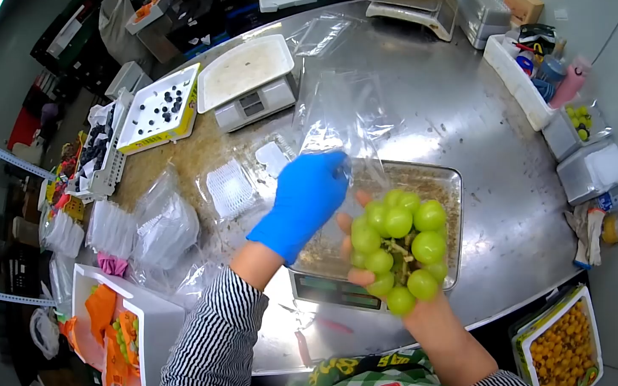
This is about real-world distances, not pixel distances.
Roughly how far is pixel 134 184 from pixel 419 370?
1093mm

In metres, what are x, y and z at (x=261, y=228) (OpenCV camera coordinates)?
(-0.049, 0.036, 0.262)

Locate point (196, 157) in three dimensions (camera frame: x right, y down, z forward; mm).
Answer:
(-369, -118, 792)

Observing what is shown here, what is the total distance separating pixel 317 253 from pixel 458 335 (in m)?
0.300

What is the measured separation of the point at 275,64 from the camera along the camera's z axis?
26.50 inches

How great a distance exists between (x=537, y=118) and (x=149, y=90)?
59.40 inches

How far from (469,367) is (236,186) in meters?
0.662

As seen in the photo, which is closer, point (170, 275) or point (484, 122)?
point (484, 122)

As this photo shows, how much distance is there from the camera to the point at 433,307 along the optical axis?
0.254m

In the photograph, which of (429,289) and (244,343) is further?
(244,343)

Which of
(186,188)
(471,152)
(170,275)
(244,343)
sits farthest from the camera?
(186,188)

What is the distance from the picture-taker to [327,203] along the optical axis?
0.915ft

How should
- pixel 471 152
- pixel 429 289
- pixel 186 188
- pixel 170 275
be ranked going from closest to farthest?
1. pixel 429 289
2. pixel 471 152
3. pixel 170 275
4. pixel 186 188

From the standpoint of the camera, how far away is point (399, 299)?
227 mm

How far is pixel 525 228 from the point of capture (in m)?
0.481

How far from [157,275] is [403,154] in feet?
2.670

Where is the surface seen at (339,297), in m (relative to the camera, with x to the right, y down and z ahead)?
(0.061, 0.224, 0.525)

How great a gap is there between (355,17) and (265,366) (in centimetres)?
119.9

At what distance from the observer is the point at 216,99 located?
0.688m

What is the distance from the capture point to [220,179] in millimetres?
706

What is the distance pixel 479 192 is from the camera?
547 mm

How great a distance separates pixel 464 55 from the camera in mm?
689

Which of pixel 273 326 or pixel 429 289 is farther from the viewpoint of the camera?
pixel 273 326
